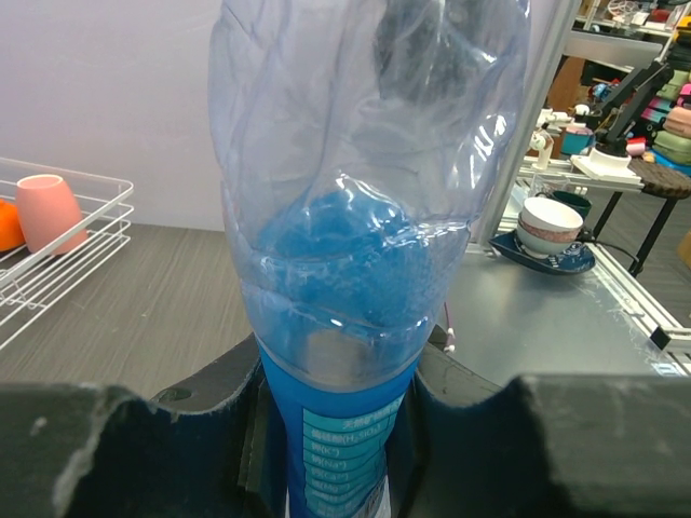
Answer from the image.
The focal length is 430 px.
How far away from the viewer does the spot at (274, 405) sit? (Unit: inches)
3.4 inches
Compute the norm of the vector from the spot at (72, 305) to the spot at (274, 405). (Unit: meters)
0.626 meters
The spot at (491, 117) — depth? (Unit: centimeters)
7.9 centimeters
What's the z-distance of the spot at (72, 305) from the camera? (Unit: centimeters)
59.0 centimeters
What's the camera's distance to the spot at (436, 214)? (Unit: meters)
0.077 meters
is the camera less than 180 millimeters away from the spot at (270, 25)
yes
